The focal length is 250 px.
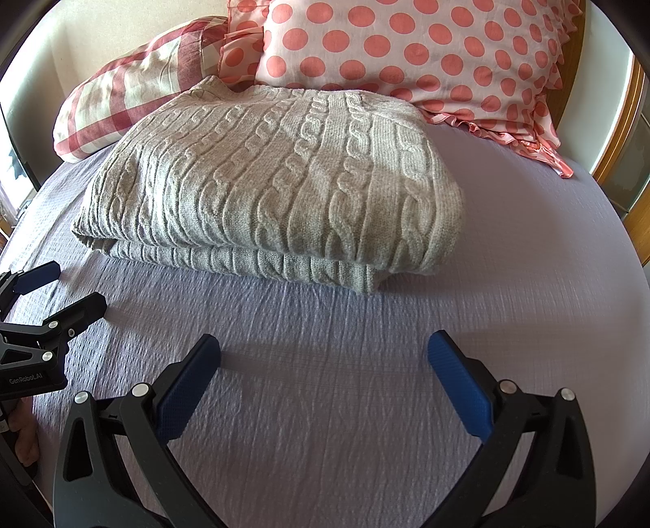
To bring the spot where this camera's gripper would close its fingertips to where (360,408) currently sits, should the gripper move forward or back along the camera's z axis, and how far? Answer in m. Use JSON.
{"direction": "back", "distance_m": 0.026}

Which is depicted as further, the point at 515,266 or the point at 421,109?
the point at 421,109

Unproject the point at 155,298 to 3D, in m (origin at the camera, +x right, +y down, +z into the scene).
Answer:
(-0.107, 0.022, 0.131)

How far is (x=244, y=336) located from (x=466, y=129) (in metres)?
0.344

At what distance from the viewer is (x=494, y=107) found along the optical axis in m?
0.222

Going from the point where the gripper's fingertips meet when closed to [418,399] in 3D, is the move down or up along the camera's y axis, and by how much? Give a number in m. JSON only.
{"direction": "down", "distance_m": 0.030}

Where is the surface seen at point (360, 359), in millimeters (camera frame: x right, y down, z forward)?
(18, 47, 117)

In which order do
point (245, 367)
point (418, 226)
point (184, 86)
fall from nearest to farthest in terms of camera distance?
point (418, 226), point (245, 367), point (184, 86)

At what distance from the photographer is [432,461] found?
85 mm

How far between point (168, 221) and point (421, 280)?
0.466ft

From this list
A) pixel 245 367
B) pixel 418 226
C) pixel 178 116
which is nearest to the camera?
pixel 418 226

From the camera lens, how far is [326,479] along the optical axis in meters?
0.084

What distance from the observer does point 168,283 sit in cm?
13.7

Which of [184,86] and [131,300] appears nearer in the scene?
[131,300]

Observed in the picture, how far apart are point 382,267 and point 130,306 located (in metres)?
0.156

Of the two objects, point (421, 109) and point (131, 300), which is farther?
point (421, 109)

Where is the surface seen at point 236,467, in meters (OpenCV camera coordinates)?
(-0.043, 0.098, 0.085)

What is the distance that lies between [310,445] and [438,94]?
1.173 feet

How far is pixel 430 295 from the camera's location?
13.6 cm

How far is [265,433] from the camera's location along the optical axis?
0.096m

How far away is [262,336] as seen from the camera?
0.123 m

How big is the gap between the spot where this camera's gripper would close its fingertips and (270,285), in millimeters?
41

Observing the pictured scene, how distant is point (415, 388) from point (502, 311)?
0.256ft

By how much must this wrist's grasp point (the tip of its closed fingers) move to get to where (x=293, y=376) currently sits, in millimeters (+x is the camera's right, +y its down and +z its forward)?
(-16, 18, -17)

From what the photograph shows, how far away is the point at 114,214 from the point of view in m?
0.104

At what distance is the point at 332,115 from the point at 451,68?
201mm

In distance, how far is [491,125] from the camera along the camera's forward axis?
252 mm
